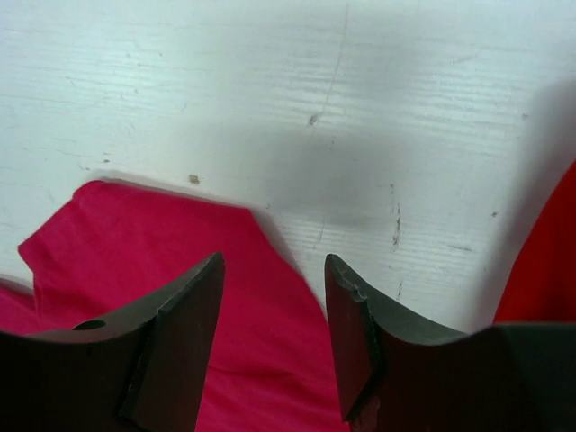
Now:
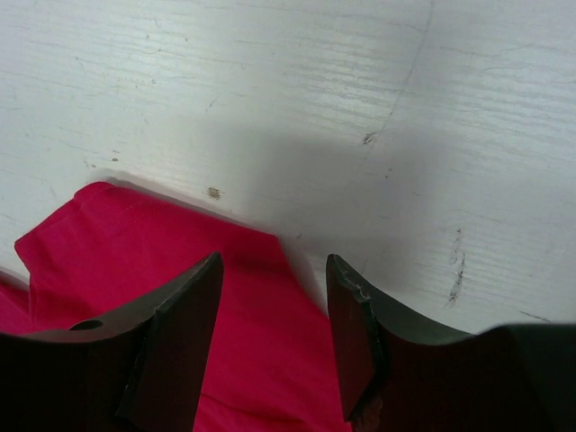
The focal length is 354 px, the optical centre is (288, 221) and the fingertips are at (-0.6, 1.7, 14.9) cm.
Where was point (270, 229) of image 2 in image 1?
[243, 204]
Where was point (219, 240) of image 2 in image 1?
[202, 219]
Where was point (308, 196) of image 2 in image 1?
[271, 172]
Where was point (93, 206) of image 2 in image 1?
[89, 204]
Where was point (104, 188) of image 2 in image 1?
[98, 186]
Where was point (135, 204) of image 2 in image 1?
[126, 197]
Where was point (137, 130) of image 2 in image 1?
[124, 133]
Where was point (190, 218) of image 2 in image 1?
[175, 203]
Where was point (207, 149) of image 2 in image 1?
[185, 143]
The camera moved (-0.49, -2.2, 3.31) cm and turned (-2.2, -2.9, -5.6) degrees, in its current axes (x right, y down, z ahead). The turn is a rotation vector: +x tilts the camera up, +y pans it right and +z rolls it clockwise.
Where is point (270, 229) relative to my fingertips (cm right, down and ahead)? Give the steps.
Match in image 1: (243, 204)
Lens distortion: small
Without the rotation = (243, 204) rotated by (2.2, 2.9, 5.6) degrees = (264, 187)
Parallax in y = 187 - 229 = -42 px
Pixels from centre = 187 - 221 = -34 px
Depth = (focal length × move down - pixels from centre × move ahead) / parallax = (354 × (-2.2) - (-34) × 3.31) / (-42) = (-778.8 - (-112.54)) / (-42) = -666.26 / (-42) = 15.9 cm
Right of the camera = (x - centre x) × depth / focal length = (270 - 288) × 15.9 / 354 = -0.8 cm
Down from the camera = (y - centre y) × depth / focal length = (229 - 221) × 15.9 / 354 = 0.4 cm
From the fingertips = (right, down, depth) - fingertips = (-0.8, 0.4, 15.9) - (-0.6, 1.7, 14.9) = (-0.2, -1.3, 1.0) cm
Between the fingers? no
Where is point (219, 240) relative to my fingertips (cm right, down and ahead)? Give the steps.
Match in image 1: (202, 219)
Lens distortion: small
Without the rotation = (202, 219) rotated by (2.2, 2.9, 5.6) degrees = (222, 198)
Parallax in y = 198 - 240 = -42 px
Pixels from centre = 198 - 221 = -23 px
Depth = (focal length × move down - pixels from centre × move ahead) / parallax = (354 × (-2.2) - (-23) × 3.31) / (-42) = (-778.8 - (-76.13)) / (-42) = -702.67 / (-42) = 16.7 cm
Right of the camera = (x - centre x) × depth / focal length = (219 - 288) × 16.7 / 354 = -3.3 cm
Down from the camera = (y - centre y) × depth / focal length = (240 - 221) × 16.7 / 354 = 0.9 cm
From the fingertips = (right, down, depth) - fingertips = (-3.3, 0.9, 16.7) - (-0.6, 1.7, 14.9) = (-2.7, -0.8, 1.8) cm
Between the fingers? no
